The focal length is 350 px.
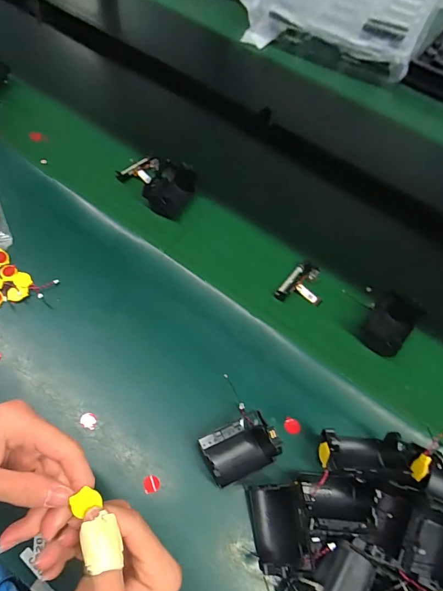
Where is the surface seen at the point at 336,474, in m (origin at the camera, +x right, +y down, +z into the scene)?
(0.110, 0.179, 0.345)

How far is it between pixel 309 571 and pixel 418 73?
0.832 meters

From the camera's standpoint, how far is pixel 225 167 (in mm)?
634

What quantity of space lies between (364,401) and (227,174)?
41.3 cm

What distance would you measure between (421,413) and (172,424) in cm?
28.2

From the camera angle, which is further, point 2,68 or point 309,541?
point 2,68

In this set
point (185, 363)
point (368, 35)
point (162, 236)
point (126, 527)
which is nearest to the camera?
point (126, 527)

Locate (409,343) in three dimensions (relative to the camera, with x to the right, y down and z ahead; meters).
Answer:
(0.220, 0.066, 0.468)

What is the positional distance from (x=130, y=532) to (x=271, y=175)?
560mm

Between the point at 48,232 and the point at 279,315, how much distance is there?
1.054 feet

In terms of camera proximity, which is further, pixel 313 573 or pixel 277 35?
pixel 277 35

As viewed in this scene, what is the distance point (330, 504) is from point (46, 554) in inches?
10.33

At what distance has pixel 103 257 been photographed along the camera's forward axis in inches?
17.01

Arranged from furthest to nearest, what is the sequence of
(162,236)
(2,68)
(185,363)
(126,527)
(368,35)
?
(368,35), (2,68), (162,236), (185,363), (126,527)

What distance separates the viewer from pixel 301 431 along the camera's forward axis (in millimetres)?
374

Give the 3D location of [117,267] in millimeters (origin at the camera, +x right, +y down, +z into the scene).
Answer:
(-132, -30, 429)

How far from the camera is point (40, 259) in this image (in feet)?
1.466

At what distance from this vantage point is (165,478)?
0.327 m

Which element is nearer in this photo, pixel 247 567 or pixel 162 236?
pixel 247 567

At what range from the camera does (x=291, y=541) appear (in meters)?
0.312

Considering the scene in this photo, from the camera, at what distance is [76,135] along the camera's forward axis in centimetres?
54.9

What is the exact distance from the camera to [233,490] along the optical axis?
0.328m

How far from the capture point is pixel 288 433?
0.372m
